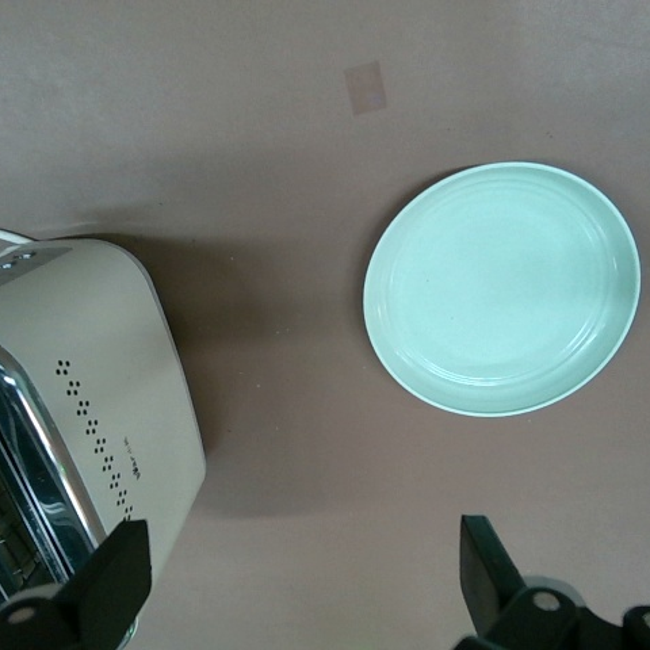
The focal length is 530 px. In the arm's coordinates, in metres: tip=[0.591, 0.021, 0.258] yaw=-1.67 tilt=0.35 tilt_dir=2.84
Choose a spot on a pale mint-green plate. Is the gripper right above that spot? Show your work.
Pale mint-green plate: pixel (504, 280)
Spot straight below the gripper: (352, 266)
Error right in the image ≈ 0.116 m
Error up in the image ≈ -0.010 m
Image right, in the arm's axes = (cos(yaw), sin(yaw)) = (cos(-1.67), sin(-1.67)) = (-0.099, -0.995)
Image up, in the arm's axes = (-sin(yaw), cos(yaw)) = (0.995, -0.099)
Move = error right * image right + error up * image up = 0.116 * (-0.099, -0.995) + (-0.010) * (0.995, -0.099) = (-0.021, -0.114) m
New position = tip + move = (0.591, 0.021) + (-0.021, -0.114) = (0.570, -0.093) m
Distance to move = sqrt((-0.021)^2 + (-0.114)^2) = 0.116 m
Lined up (within 0.02 m)? 0.116 >= 0.02, so no
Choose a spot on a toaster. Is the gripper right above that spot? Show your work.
Toaster: pixel (53, 429)
Spot straight below the gripper: (352, 266)
Error right in the image ≈ -0.147 m
Error up in the image ≈ -0.033 m
Image right, in the arm's axes = (cos(yaw), sin(yaw)) = (cos(-1.67), sin(-1.67)) = (-0.099, -0.995)
Image up, in the arm's axes = (-sin(yaw), cos(yaw)) = (0.995, -0.099)
Move = error right * image right + error up * image up = -0.147 * (-0.099, -0.995) + (-0.033) * (0.995, -0.099) = (-0.018, 0.150) m
New position = tip + move = (0.591, 0.021) + (-0.018, 0.150) = (0.573, 0.171) m
Distance to move = sqrt((-0.018)^2 + 0.150^2) = 0.151 m
Lined up (within 0.02 m)? 0.151 >= 0.02, so no
